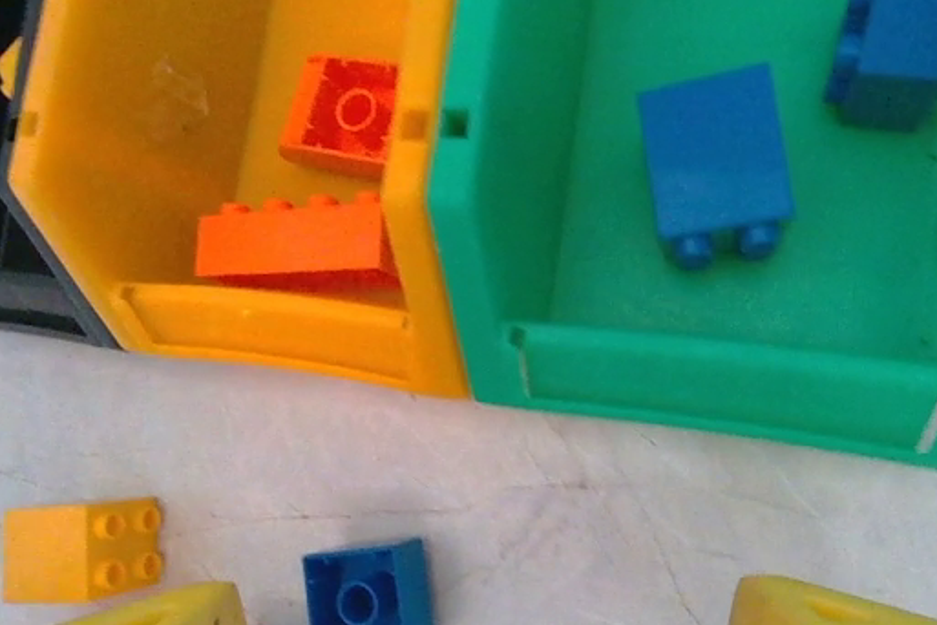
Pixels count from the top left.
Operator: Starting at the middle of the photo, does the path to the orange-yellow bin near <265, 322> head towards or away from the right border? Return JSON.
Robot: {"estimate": "away from"}
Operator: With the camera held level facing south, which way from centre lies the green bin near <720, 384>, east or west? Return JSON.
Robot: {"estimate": "west"}
